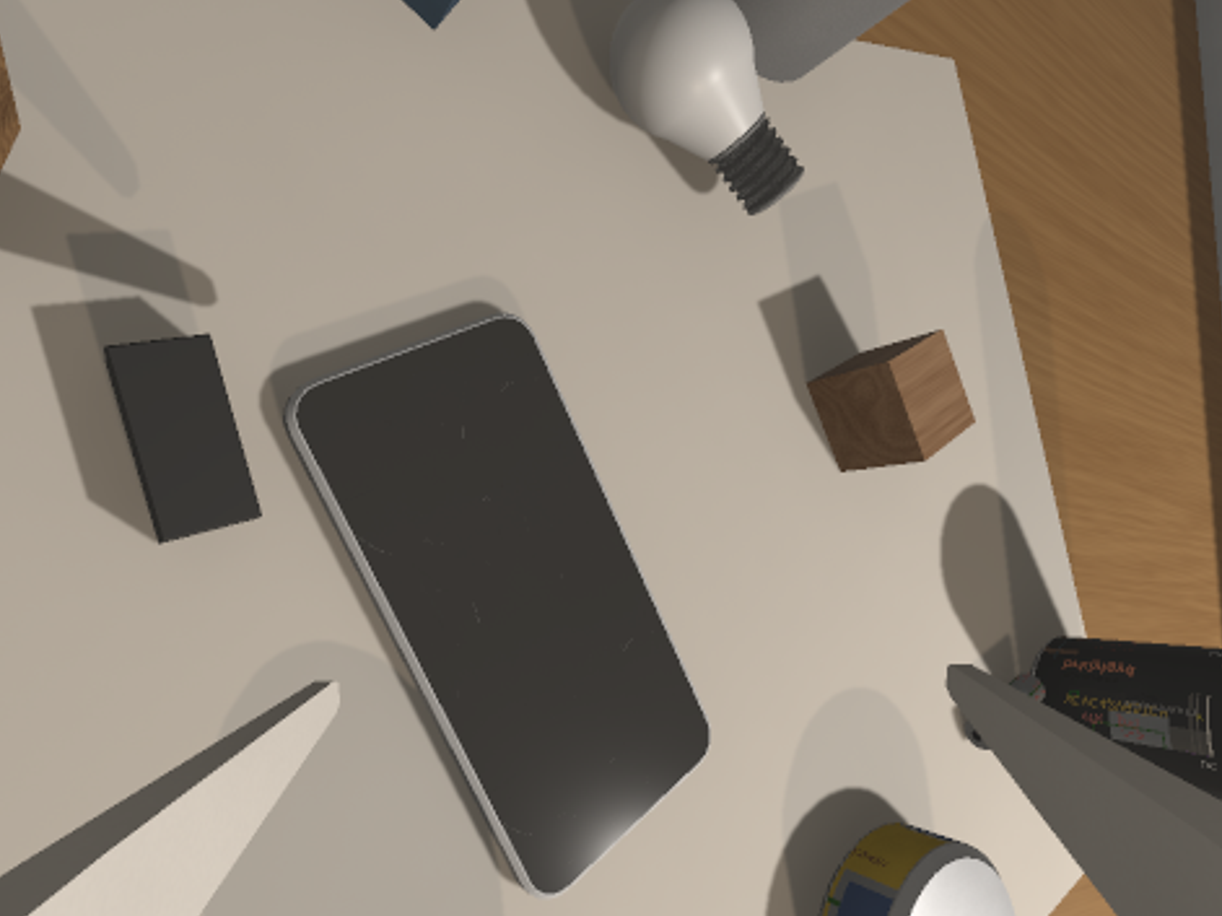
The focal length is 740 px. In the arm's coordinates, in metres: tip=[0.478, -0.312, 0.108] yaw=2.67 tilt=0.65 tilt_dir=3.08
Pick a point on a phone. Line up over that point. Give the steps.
Phone: pixel (504, 587)
Going straight down, the gripper lands at: (462, 642)
Error right in the image ≈ 0.013 m
Error up in the image ≈ 0.014 m
Image right, in the arm's axes = (cos(yaw), sin(yaw)) = (cos(2.67), sin(2.67)) = (-0.891, 0.454)
Image up, in the arm's axes = (-sin(yaw), cos(yaw)) = (-0.454, -0.891)
Move = error right × image right + error up × image up = 0.013 × (-0.891, 0.454) + 0.014 × (-0.454, -0.891) = (-0.018, -0.007) m
Target = tip + move = (0.478, -0.312) + (-0.018, -0.007) = (0.460, -0.319) m
Distance to move = √((-0.018)² + (-0.007)²) = 0.019 m
Already lined up (within 0.02 m)? 0.019 < 0.02, so yes
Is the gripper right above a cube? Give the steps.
Cube: pixel (893, 403)
Going straight down, the gripper lands at: (462, 642)
Error right in the image ≈ 0.159 m
Error up in the image ≈ 0.077 m
Image right, in the arm's axes = (cos(yaw), sin(yaw)) = (cos(2.67), sin(2.67)) = (-0.891, 0.454)
Image up, in the arm's axes = (-sin(yaw), cos(yaw)) = (-0.454, -0.891)
Move = error right × image right + error up × image up = 0.159 × (-0.891, 0.454) + 0.077 × (-0.454, -0.891) = (-0.177, 0.004) m
Target = tip + move = (0.478, -0.312) + (-0.177, 0.004) = (0.301, -0.308) m
Distance to move = √((-0.177)² + 0.004²) = 0.177 m
Lined up (within 0.02 m)? 0.177 ≥ 0.02, so no
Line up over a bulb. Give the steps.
Bulb: pixel (701, 89)
Going straight down, the gripper lands at: (462, 642)
Error right in the image ≈ 0.069 m
Error up in the image ≈ 0.171 m
Image right, in the arm's axes = (cos(yaw), sin(yaw)) = (cos(2.67), sin(2.67)) = (-0.891, 0.454)
Image up, in the arm's axes = (-sin(yaw), cos(yaw)) = (-0.454, -0.891)
Move = error right × image right + error up × image up = 0.069 × (-0.891, 0.454) + 0.171 × (-0.454, -0.891) = (-0.139, -0.121) m
Target = tip + move = (0.478, -0.312) + (-0.139, -0.121) = (0.339, -0.433) m
Distance to move = √((-0.139)² + (-0.121)²) = 0.184 m
Already lined up (within 0.02 m)? 0.184 ≥ 0.02, so no
